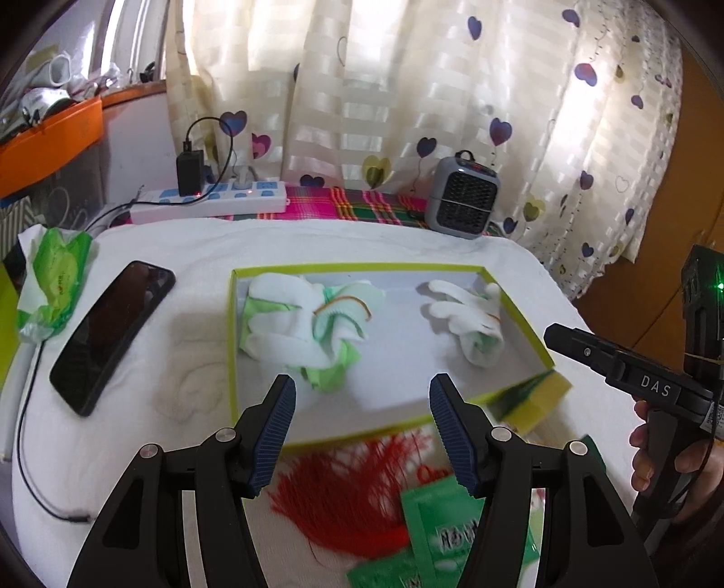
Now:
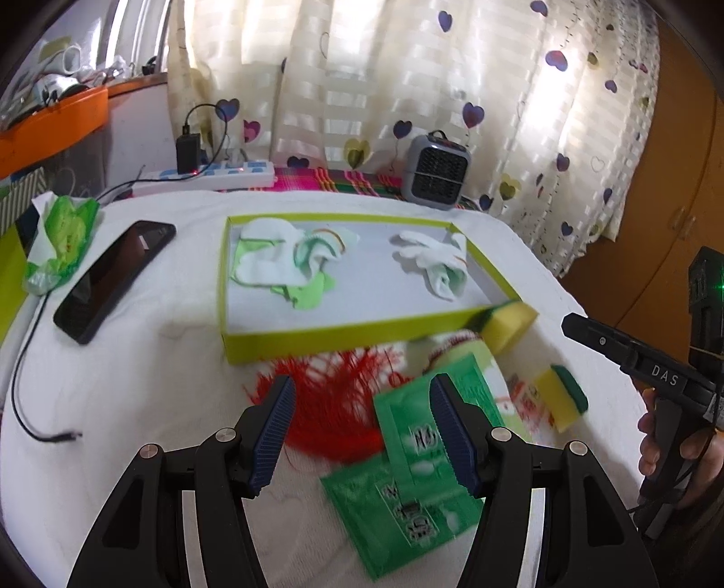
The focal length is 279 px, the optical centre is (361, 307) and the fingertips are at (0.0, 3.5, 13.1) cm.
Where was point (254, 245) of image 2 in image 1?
[265, 306]
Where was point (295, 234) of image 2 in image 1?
[313, 298]
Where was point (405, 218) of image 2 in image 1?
[435, 263]
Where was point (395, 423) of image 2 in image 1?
[423, 524]
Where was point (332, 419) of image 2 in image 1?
[357, 516]
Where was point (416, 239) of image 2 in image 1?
[446, 291]
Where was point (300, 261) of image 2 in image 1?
[320, 336]
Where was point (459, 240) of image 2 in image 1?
[493, 293]
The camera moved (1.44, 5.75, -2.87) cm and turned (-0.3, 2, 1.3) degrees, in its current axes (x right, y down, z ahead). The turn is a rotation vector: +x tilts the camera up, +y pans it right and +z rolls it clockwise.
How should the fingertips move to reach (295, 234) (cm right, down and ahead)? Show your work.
Same point in image 1: (313, 298)
Lens distortion: small
With the camera's turn undone = (313, 298) rotated by (0.3, -2, -1.3) degrees = (303, 298)
Shift in y = 298 − 234 = 64 px
Pixels from centre = 298 − 307 = -9 px
Depth = (focal length × move down − pixels from centre × move ahead) / shift = (279 × 5.75 − (-9) × (-2.87)) / 64 = (1604.25 − 25.83) / 64 = 1578.42 / 64 = 24.7 cm
Right of the camera ≈ -6.0 cm
Down from the camera ≈ -6.7 cm
Offset = (right, down, depth) − fingertips = (-6.0, -6.7, 24.7) − (0.0, 3.5, 13.1) = (-6.0, -10.2, 11.6) cm
Between the fingers? no
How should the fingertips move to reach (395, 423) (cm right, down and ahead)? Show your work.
Same point in image 1: (423, 524)
Lens distortion: too large to triangulate
Estimated depth ≈ 15.8 cm
Right of the camera ≈ 2.1 cm
Down from the camera ≈ 7.1 cm
Offset = (right, down, depth) − fingertips = (2.1, 7.1, 15.8) − (0.0, 3.5, 13.1) = (2.1, 3.6, 2.7) cm
Between the fingers? no
